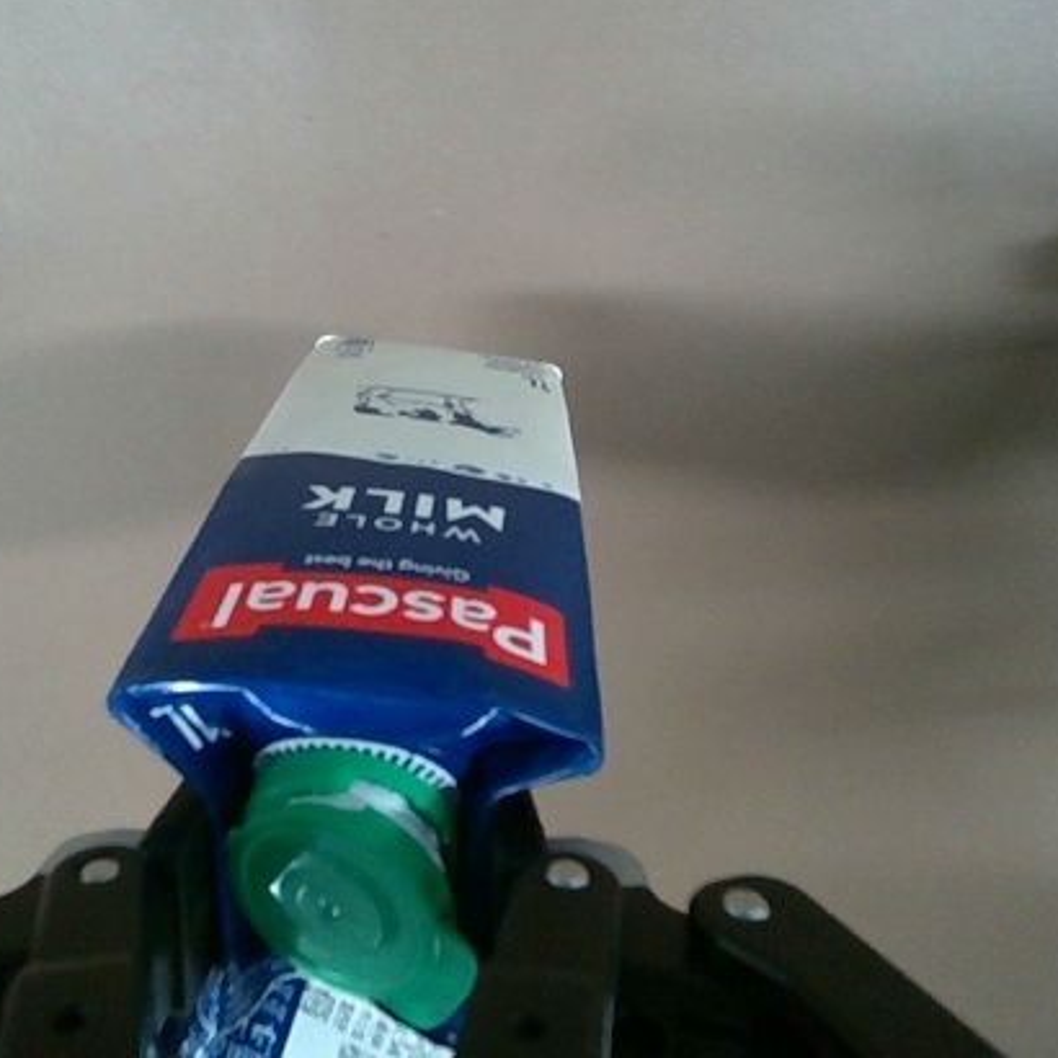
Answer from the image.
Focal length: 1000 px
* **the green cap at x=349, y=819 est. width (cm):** 2.9
